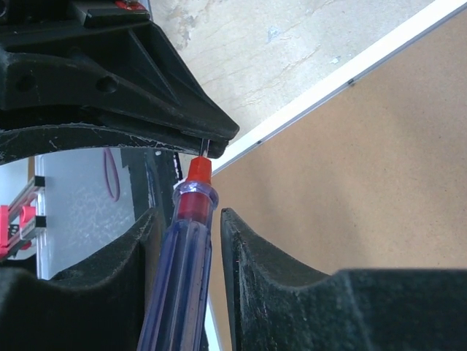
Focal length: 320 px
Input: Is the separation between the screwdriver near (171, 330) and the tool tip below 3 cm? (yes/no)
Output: no
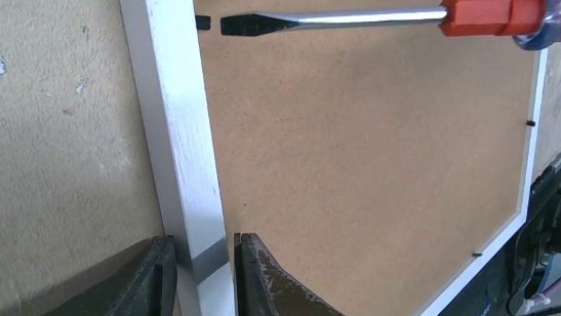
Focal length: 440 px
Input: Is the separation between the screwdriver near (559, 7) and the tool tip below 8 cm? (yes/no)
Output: no
